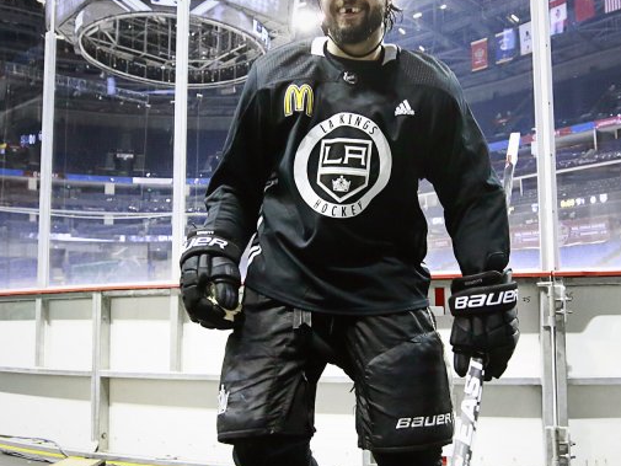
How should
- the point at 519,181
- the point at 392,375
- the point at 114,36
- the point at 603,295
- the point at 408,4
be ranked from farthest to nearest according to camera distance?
the point at 114,36 → the point at 408,4 → the point at 519,181 → the point at 603,295 → the point at 392,375

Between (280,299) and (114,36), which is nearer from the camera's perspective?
(280,299)

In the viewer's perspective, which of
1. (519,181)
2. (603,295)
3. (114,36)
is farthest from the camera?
(114,36)

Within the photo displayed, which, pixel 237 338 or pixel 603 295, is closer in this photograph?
pixel 237 338

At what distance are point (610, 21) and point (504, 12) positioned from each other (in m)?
2.72

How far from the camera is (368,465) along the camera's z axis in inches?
124

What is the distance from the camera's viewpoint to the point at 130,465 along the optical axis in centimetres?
382

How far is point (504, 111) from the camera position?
5040 mm

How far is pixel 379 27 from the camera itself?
1.54m

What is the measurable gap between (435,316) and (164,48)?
759cm

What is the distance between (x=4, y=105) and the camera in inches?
292

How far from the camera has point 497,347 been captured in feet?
4.44

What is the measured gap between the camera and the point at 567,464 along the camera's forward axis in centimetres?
288

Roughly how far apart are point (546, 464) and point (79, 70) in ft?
23.8

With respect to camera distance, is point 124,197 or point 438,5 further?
point 124,197

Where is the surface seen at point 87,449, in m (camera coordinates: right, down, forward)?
(-1.49, 1.49, 4.16)

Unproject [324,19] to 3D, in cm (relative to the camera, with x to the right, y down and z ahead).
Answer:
(5, -56, 157)

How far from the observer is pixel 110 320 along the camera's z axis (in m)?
4.28

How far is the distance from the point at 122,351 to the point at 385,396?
3231mm

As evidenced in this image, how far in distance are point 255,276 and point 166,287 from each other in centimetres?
257

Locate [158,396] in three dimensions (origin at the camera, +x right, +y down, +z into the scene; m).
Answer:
(-0.97, 1.08, 3.94)

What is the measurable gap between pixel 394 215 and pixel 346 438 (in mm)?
2238

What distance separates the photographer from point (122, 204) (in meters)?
9.08
